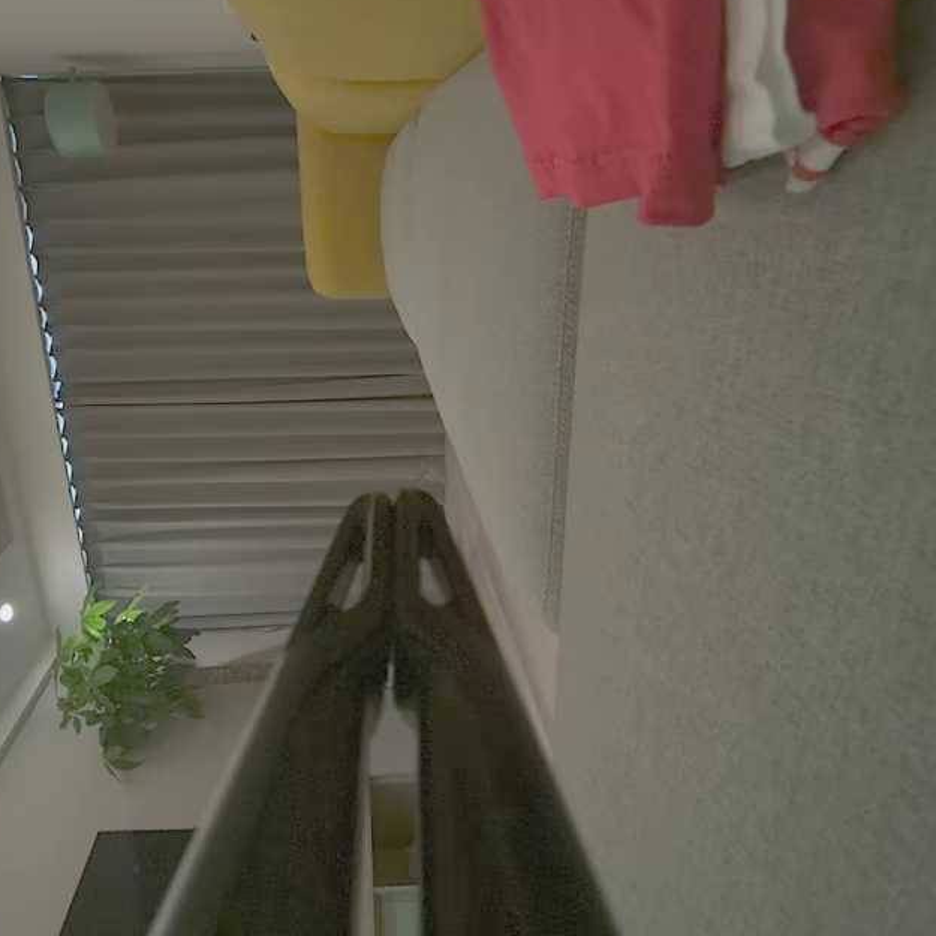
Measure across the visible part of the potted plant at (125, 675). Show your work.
Physical size ≈ 74.7 cm
Endpoints: (119, 606), (134, 767)
Size in pixels = √((134 − 119)² + (767 − 606)²) = 162 px
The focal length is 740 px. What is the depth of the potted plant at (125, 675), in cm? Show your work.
Depth = focal length × physical size ÷ size in pixels = 740 × 74.7 ÷ 162 = 341.2 cm
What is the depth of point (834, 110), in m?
0.14
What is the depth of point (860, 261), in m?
0.16
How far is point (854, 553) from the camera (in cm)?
16.5
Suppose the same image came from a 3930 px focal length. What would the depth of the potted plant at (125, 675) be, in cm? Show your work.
Depth = focal length × physical size ÷ size in pixels = 3930 × 74.7 ÷ 162 = 1812.2 cm
